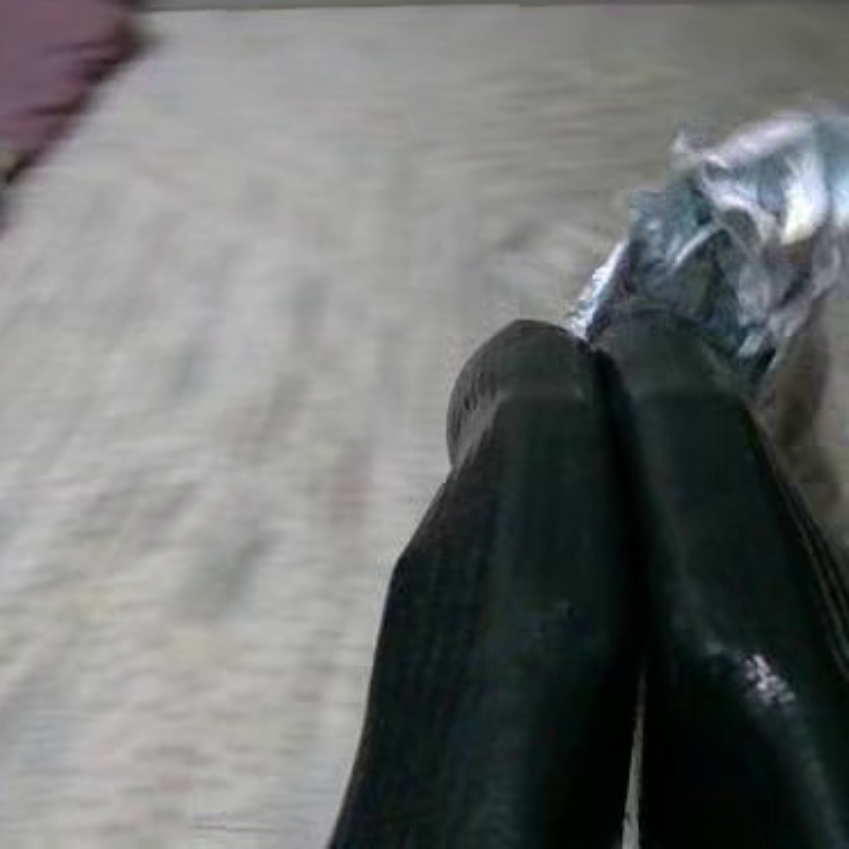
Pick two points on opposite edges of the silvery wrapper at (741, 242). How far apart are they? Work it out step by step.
Actual span: about 2.5 cm
Edges: (657, 190), (824, 294)
Apparent span = sqrt((824 - 657)^2 + (294 - 190)^2) = 197 px
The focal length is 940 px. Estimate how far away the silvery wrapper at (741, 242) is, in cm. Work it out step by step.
Depth = focal length * actual span / apparent span = 940 * 2.5 / 197 = 11.9 cm
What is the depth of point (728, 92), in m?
1.033
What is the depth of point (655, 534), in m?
0.066
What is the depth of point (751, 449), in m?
0.071
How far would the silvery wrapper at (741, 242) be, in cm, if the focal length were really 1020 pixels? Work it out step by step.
Depth = focal length * actual span / apparent span = 1020 * 2.5 / 197 = 12.9 cm
